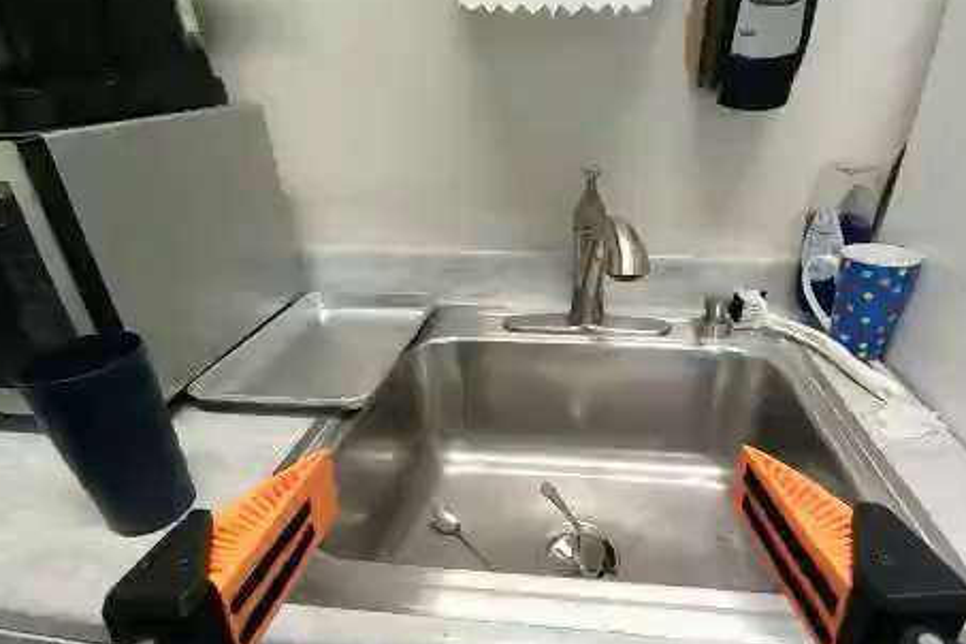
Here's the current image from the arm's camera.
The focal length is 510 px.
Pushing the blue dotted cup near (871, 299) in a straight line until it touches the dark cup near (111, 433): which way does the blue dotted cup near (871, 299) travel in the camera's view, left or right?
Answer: left
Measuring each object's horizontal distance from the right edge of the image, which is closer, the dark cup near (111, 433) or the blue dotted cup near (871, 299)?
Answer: the blue dotted cup
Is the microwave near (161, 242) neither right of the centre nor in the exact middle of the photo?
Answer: yes
